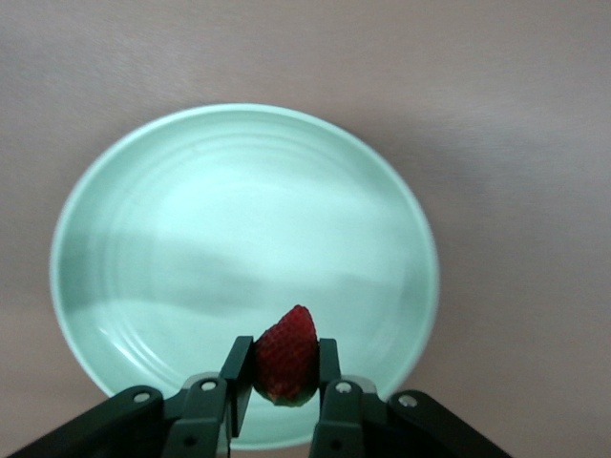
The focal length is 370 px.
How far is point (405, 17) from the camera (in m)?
0.18
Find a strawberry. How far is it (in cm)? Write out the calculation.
Pixel: (287, 347)
Edges: (285, 405), (287, 313)
Size in the image = sqrt((287 - 285)^2 + (405 - 313)^2) = 92 px
Actual size ≈ 3.7 cm
Distance = focal length * actual size / size in the image = 370 * 3.7 / 92 = 14.9 cm
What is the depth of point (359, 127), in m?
0.19
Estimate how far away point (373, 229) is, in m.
0.20
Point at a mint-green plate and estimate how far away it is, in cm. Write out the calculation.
Pixel: (232, 214)
Edges: (52, 250), (434, 250)
Size in the image = 434 - 52 = 382 px
Actual size ≈ 19.0 cm
Distance = focal length * actual size / size in the image = 370 * 19.0 / 382 = 18.4 cm
